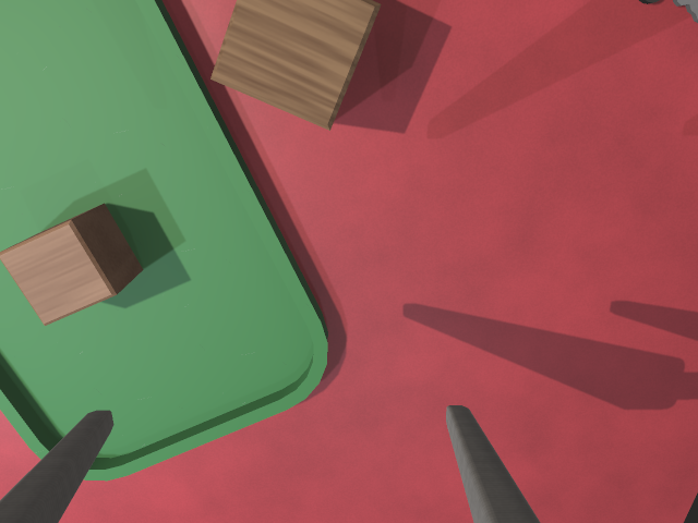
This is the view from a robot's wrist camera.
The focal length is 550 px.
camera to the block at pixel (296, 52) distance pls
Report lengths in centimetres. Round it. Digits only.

16

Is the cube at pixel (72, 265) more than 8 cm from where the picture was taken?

yes

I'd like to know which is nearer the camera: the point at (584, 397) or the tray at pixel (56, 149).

tray at pixel (56, 149)

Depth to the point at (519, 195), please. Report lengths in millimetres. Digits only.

214

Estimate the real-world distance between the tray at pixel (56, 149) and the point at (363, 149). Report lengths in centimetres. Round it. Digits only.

11

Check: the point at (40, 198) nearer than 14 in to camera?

yes

